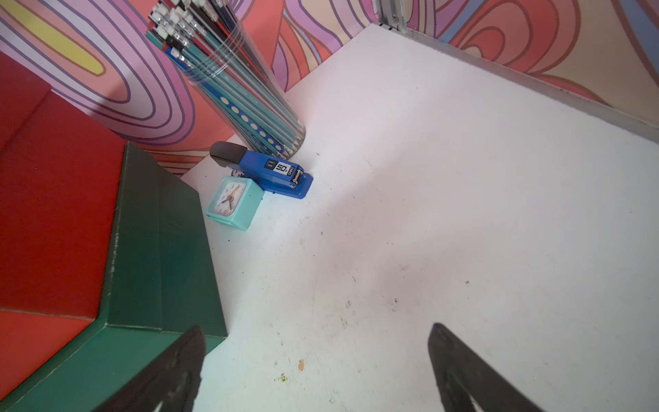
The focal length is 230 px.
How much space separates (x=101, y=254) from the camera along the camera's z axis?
0.611ft

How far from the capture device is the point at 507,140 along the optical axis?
0.719ft

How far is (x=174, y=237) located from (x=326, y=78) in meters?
0.326

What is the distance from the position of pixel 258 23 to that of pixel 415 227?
0.391 metres

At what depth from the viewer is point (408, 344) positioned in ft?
0.579

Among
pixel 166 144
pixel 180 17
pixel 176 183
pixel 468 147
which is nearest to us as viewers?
pixel 180 17

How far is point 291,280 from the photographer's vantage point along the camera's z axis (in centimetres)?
24.4

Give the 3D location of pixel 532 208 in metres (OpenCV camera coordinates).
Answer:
(0.171, 0.002, 0.185)

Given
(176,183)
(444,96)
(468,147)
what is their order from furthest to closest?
(176,183) > (444,96) > (468,147)

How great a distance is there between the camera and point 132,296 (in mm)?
182

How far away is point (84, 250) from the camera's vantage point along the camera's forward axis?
0.579ft

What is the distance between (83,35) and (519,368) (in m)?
0.579

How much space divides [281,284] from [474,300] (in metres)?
0.173

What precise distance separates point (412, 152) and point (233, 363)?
0.276 m

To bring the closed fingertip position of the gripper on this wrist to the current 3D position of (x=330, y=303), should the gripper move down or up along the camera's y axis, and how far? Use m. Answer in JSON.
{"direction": "down", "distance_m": 0.034}

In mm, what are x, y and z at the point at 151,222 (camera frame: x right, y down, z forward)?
(-181, 16, 250)

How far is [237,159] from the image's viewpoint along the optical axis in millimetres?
302

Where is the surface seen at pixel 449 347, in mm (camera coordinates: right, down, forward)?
(46, 46, 81)

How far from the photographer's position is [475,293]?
0.174m

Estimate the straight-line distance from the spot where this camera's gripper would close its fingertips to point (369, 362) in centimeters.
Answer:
11.5

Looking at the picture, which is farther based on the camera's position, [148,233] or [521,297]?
[148,233]

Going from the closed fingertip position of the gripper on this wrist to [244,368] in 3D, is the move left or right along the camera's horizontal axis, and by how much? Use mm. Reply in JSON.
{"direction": "left", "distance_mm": 72}

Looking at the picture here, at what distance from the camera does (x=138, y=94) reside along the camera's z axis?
38.1cm

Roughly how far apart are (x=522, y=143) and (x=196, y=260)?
361 mm

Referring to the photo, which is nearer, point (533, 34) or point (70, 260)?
point (70, 260)

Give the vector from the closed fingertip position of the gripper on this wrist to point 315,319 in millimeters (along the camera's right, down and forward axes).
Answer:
(-4, 47, 120)
